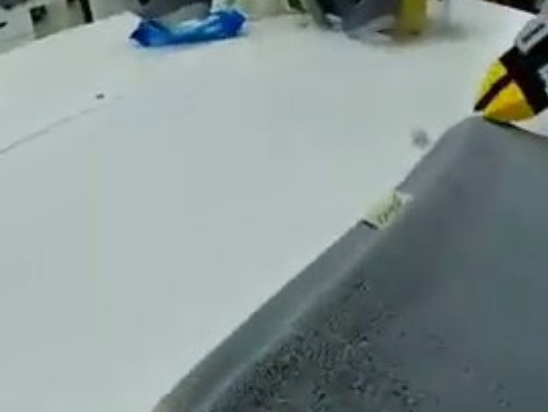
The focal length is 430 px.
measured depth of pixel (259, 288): 196 mm.
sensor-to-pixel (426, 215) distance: 232 mm.
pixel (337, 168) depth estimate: 289 mm.
